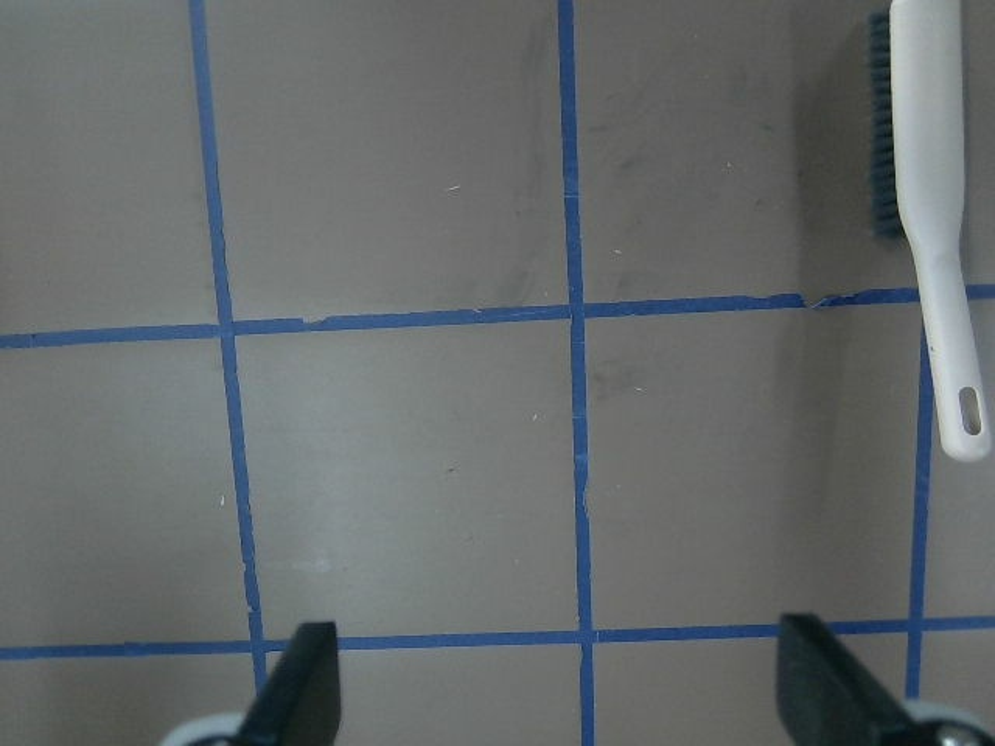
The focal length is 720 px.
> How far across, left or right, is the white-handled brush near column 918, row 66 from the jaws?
Estimate: 0.224 m to the right.
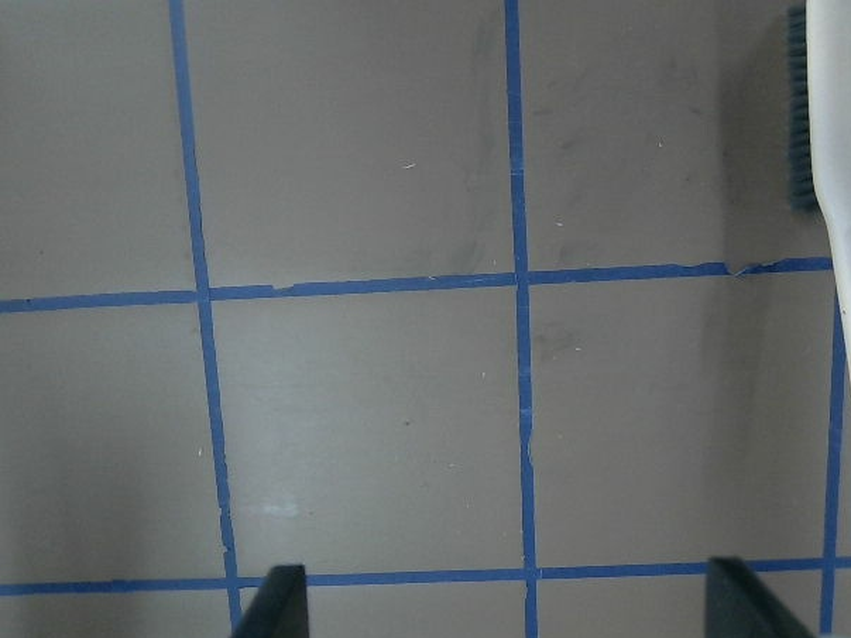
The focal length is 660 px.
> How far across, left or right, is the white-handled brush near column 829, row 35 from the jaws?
Estimate: 0.220 m to the right.
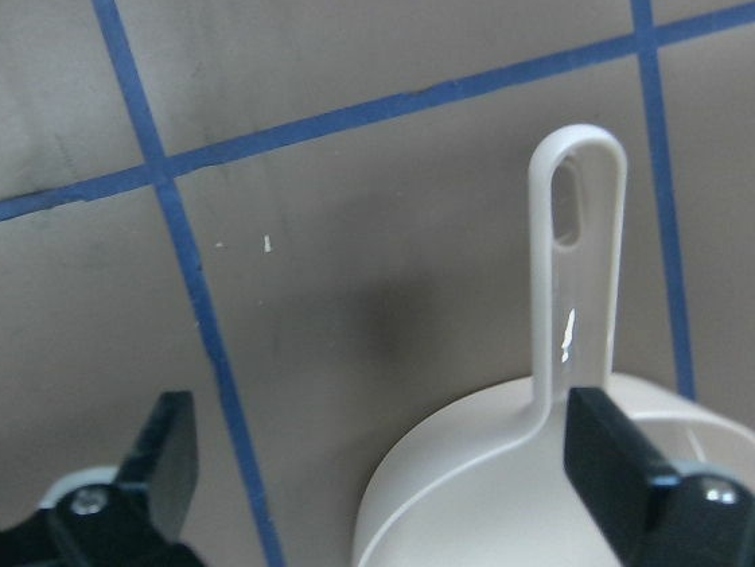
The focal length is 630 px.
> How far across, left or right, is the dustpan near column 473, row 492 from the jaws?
Estimate: 0.060 m to the right.
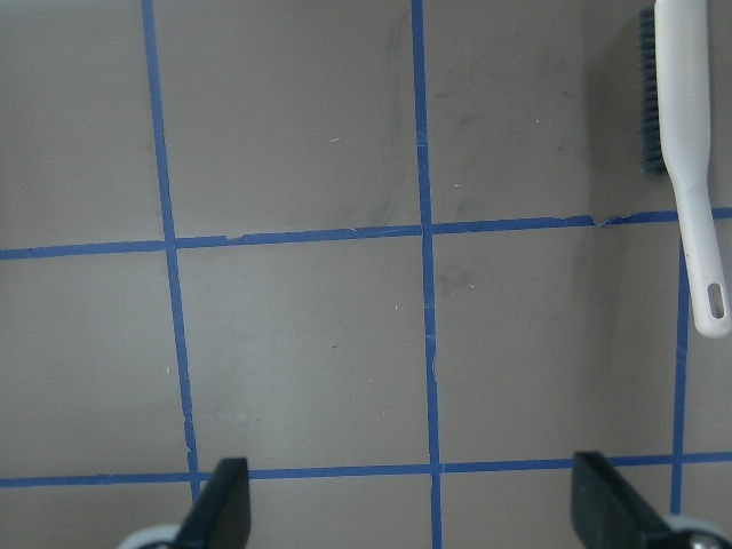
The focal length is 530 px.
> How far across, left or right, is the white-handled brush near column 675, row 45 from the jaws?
Estimate: 0.225 m to the right.
